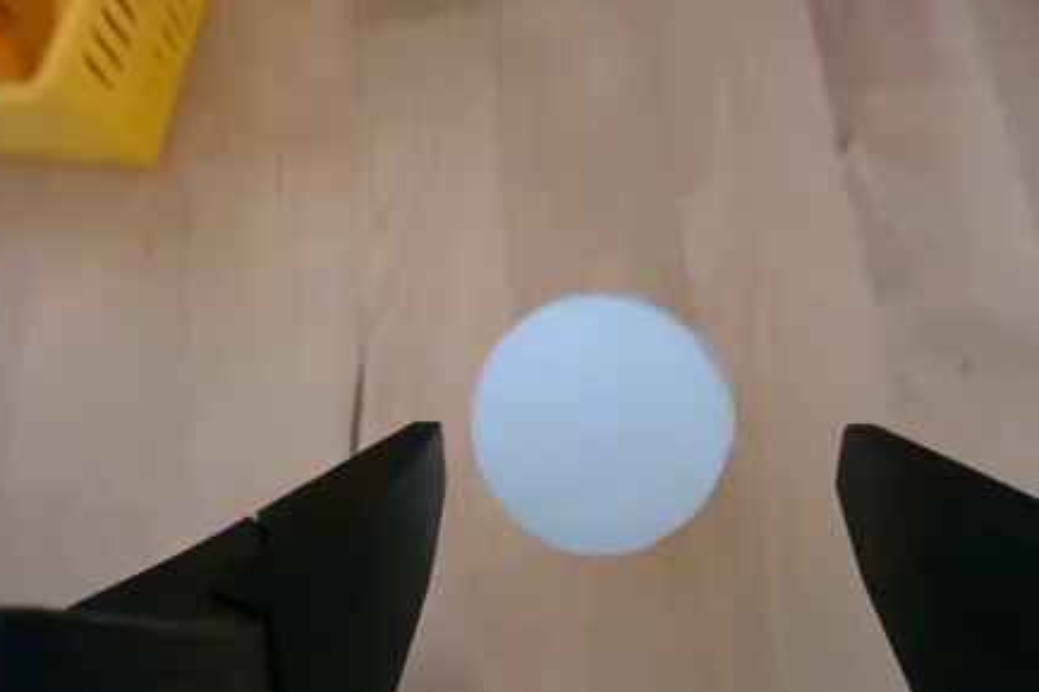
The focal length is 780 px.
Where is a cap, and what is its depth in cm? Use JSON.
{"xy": [602, 420], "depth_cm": 12.8}
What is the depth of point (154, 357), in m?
0.209
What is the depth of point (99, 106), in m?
0.189
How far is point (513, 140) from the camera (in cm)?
22.2
